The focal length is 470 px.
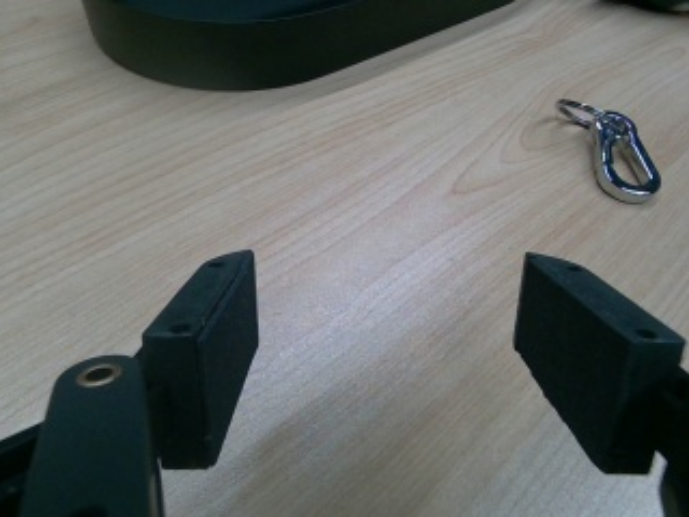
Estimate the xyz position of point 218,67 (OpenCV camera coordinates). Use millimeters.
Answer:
(-55, -83, 202)

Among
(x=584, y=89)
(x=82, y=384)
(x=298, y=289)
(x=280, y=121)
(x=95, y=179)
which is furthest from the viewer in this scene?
(x=584, y=89)

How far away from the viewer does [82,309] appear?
0.448 ft

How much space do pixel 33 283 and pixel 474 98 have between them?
195 millimetres

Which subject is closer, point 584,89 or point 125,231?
point 125,231

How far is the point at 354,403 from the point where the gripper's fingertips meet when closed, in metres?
0.035

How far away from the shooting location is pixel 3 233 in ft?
0.498

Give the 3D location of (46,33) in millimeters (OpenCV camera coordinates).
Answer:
(-150, -113, 231)

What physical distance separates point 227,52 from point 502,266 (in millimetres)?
143

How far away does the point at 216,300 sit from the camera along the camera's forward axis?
0.255ft

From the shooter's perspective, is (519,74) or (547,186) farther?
(519,74)

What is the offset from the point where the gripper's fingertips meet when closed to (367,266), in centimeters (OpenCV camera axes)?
(-0.2, -0.4, 4.1)

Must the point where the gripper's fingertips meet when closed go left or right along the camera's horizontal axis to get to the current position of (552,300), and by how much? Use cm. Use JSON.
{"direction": "right", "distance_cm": 2.9}

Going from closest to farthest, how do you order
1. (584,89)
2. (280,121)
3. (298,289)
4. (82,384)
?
(82,384) < (298,289) < (280,121) < (584,89)

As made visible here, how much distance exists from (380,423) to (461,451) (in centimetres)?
2.2

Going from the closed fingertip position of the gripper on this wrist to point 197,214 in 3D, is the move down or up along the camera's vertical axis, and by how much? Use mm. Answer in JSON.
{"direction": "up", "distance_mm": 22}

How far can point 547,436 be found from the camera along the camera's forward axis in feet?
0.401

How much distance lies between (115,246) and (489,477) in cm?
13.0

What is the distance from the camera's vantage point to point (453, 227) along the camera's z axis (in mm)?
167

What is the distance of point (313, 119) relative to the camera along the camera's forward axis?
0.201 metres

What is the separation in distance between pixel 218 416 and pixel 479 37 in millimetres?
256

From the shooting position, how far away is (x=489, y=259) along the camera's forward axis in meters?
0.159

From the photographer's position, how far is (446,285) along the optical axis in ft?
0.496

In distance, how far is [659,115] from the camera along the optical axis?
0.222 metres

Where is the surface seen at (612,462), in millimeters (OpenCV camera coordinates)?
(41, 31, 71)

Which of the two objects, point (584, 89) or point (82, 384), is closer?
point (82, 384)

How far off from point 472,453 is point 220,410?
72mm
